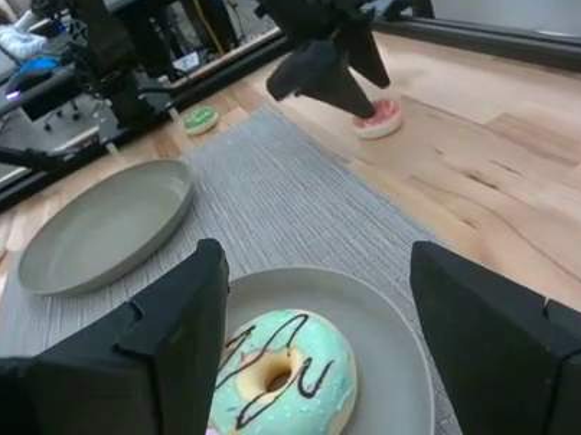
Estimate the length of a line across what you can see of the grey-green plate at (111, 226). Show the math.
Actual size ~ 18.8 cm
Edge pixels: (24, 286), (190, 175)
Size in pixels = sqrt((190 - 24)**2 + (286 - 175)**2) = 200 px
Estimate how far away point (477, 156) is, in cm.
36.2
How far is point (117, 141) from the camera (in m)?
0.703
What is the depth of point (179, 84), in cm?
77.1
